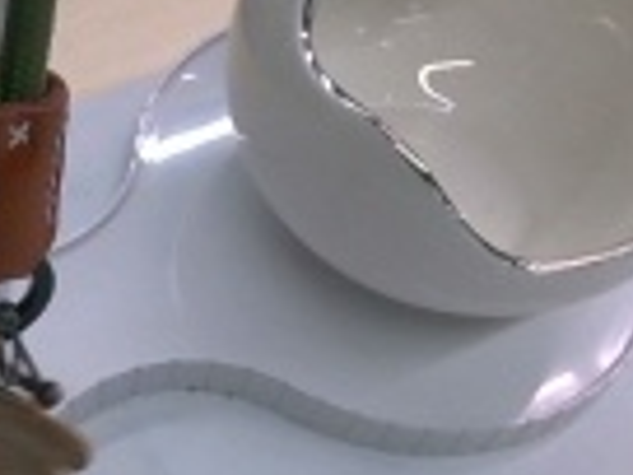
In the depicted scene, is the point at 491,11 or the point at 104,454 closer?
the point at 104,454

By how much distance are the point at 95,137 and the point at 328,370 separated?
4.20 inches

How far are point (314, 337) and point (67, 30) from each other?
0.172 meters

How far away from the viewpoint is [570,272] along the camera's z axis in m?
0.254

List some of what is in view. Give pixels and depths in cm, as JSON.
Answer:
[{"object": "stand", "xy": [188, 370], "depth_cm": 27.8}]

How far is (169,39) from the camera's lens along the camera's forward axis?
1.287 feet

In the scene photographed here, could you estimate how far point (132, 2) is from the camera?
0.401 meters

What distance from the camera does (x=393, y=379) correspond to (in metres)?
0.288

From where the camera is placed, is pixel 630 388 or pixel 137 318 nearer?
pixel 137 318

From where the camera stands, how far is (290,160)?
257 mm

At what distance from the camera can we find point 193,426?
0.912ft

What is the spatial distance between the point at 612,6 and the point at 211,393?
6.39 inches

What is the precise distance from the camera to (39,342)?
26.4 cm

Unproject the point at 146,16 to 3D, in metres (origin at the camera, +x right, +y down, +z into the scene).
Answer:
(-0.068, -0.088, 0.398)

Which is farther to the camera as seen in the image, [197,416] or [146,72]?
[146,72]

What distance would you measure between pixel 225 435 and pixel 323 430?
2.8 centimetres

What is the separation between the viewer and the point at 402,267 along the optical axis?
0.260 meters

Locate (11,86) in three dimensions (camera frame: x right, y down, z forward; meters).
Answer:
(-0.049, -0.024, 0.156)
